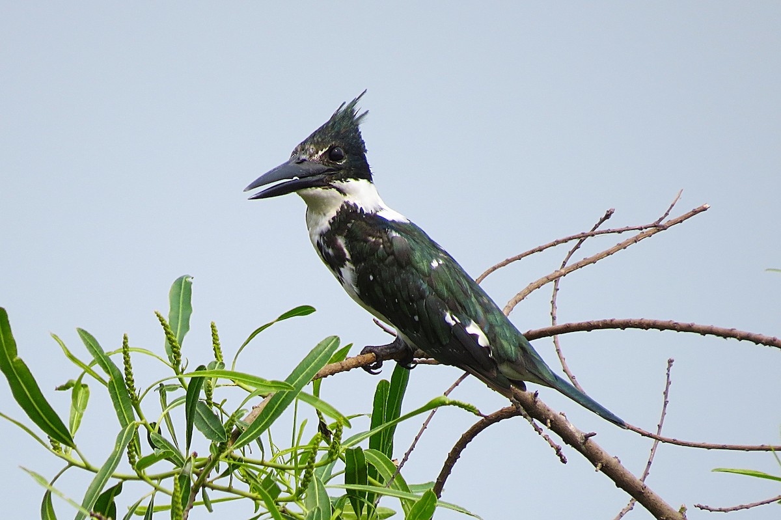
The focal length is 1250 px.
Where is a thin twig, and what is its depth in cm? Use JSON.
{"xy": [575, 238], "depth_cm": 71.7}
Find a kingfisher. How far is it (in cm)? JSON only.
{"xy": [403, 265], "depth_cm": 71.5}
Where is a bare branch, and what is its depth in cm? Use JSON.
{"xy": [599, 257], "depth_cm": 71.6}
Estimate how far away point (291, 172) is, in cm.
72.5
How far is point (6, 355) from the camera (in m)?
0.48
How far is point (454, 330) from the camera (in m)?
0.70
